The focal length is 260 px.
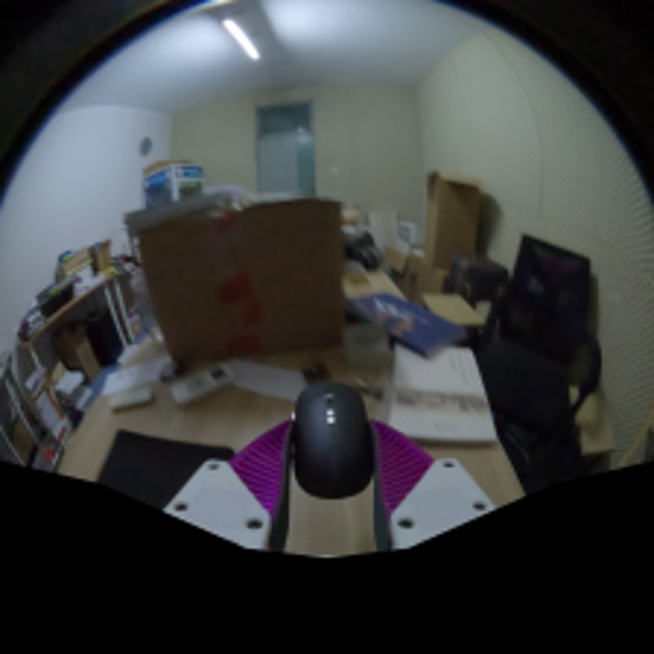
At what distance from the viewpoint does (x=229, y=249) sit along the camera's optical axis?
1.380ft

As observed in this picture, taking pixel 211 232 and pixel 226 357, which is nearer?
pixel 211 232

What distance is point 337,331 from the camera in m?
0.54

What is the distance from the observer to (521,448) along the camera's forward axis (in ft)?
2.42

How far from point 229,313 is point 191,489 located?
436 millimetres

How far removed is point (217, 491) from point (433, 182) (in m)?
2.22

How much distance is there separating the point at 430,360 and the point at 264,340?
33.7 cm

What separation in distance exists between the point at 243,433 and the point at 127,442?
223 mm

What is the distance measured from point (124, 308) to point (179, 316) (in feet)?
7.14

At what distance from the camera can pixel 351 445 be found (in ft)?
0.41

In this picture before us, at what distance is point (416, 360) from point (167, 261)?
1.697ft

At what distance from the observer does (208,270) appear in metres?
0.43

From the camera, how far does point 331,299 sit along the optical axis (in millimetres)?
500

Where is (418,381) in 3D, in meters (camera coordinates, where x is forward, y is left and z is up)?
(0.415, -0.158, -0.094)

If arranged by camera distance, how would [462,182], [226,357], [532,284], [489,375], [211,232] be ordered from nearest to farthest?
1. [211,232]
2. [226,357]
3. [489,375]
4. [532,284]
5. [462,182]

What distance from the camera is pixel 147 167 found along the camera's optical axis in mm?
2277

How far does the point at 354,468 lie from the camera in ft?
0.39

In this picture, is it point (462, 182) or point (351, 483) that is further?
point (462, 182)

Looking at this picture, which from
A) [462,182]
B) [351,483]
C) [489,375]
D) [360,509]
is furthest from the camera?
[462,182]

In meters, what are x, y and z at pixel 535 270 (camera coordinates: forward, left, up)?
(0.854, -0.962, 0.260)

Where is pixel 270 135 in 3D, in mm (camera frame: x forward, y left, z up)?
(2838, 827, 2745)

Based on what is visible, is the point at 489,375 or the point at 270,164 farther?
the point at 270,164

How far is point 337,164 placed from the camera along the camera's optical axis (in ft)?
10.02
